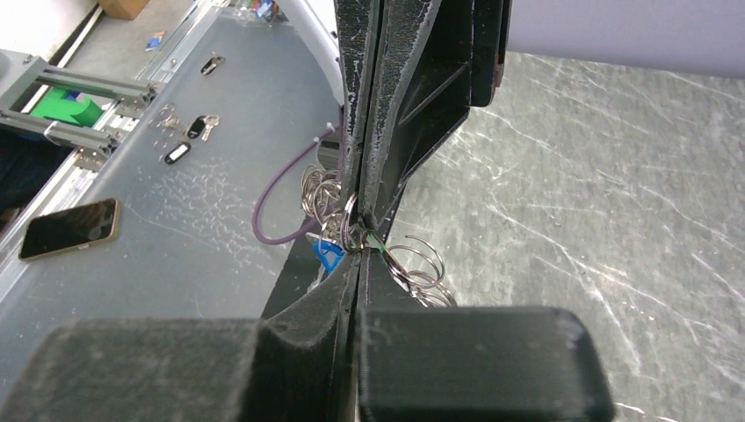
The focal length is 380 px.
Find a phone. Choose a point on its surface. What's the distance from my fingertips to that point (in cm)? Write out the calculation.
Where the fingertips would meet: pixel (364, 257), depth ≈ 14.9 cm
Phone: pixel (66, 230), depth ≈ 57.8 cm
Forward = object depth - fingertip depth = 57.8 - 14.9 = 42.9 cm
Right of the fingertips ≈ -47.4 cm
Down from the fingertips ≈ 1.4 cm
Distance = √(forward² + right² + down²) = √(42.9² + (-47.4)² + 1.4²) = 63.9 cm
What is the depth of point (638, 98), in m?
0.574
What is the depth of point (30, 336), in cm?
51.2
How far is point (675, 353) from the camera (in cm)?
41.0
